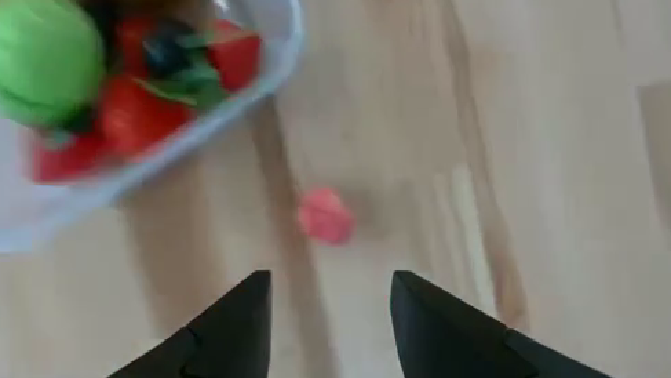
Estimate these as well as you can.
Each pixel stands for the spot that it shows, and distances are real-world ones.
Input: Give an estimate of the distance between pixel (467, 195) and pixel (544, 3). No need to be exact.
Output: Measured in 3D, the distance from pixel (467, 195) to pixel (544, 3) is 10 cm.
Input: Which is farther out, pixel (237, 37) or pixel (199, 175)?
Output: Out of pixel (237, 37) and pixel (199, 175), the one further from the camera is pixel (199, 175).
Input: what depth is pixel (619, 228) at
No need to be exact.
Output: Seen from the camera, pixel (619, 228) lies at a depth of 25 cm.
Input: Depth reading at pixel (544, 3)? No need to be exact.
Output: In this image, the depth of pixel (544, 3) is roughly 24 cm.
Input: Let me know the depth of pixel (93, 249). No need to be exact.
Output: The depth of pixel (93, 249) is 21 cm.
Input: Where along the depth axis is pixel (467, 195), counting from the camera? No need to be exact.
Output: Looking through the camera, pixel (467, 195) is about 23 cm away.
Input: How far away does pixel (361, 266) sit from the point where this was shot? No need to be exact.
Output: The camera is separated from pixel (361, 266) by 23 cm.
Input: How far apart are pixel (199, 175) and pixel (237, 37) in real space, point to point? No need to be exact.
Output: Between pixel (199, 175) and pixel (237, 37), the distance is 7 cm.
